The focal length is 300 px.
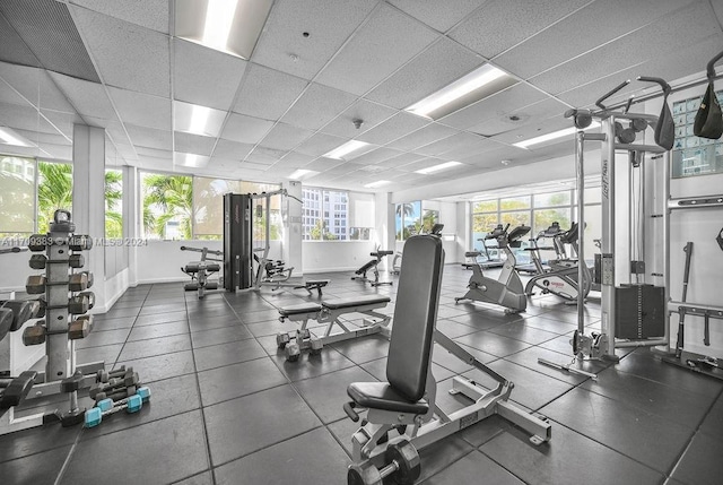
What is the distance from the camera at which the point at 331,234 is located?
414 inches

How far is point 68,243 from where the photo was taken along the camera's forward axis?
2037 millimetres

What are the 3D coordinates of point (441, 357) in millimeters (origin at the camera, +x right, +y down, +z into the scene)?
(772, 1118, 2867)

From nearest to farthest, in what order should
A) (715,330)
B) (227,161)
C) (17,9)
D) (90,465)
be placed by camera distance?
1. (90,465)
2. (17,9)
3. (715,330)
4. (227,161)

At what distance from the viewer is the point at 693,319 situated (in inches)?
111

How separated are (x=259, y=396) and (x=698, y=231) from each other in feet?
13.7

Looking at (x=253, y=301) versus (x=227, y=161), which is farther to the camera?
(x=227, y=161)

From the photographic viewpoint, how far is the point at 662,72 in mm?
3158

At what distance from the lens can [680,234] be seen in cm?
290

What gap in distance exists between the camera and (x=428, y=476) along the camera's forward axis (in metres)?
1.42

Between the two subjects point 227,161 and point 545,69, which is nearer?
point 545,69

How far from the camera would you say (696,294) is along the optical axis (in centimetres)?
281

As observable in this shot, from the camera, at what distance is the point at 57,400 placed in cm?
216

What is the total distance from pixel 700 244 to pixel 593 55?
2061mm

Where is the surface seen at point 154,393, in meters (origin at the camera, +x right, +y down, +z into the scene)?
(-1.55, 1.14, 2.22)

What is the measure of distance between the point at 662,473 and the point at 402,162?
6.17 m

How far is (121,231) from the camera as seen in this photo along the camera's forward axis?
6.36 metres

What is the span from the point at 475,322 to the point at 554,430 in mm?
2343

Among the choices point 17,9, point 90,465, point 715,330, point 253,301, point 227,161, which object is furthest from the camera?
point 227,161

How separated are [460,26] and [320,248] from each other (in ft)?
26.8

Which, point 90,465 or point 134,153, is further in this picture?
point 134,153

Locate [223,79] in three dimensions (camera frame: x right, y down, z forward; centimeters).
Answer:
(-155, -182, 332)

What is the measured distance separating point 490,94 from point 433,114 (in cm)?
86
